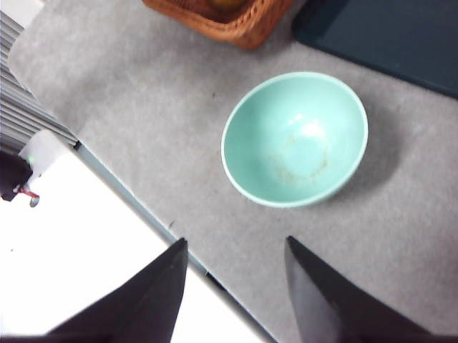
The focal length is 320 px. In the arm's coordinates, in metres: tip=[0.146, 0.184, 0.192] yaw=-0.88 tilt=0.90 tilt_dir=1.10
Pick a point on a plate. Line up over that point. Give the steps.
Plate: pixel (386, 36)
Where the gripper would land: (328, 286)
Offset right in the image ≈ 0.084 m
Offset up in the image ≈ 0.224 m
Image right, in the arm's axes = (cos(yaw), sin(yaw)) = (cos(-0.88), sin(-0.88)) = (0.637, -0.771)
Image up, in the arm's axes = (-sin(yaw), cos(yaw)) = (0.771, 0.637)
Move = offset right × image right + offset up × image up = 0.084 × (0.637, -0.771) + 0.224 × (0.771, 0.637) = (0.226, 0.078) m
Goal = tip + move = (0.146, 0.184) + (0.226, 0.078) = (0.372, 0.262) m
Distance to move = √(0.226² + 0.078²) = 0.239 m
Lined up to begin with (within 0.02 m)? 0.239 ≥ 0.02, so no
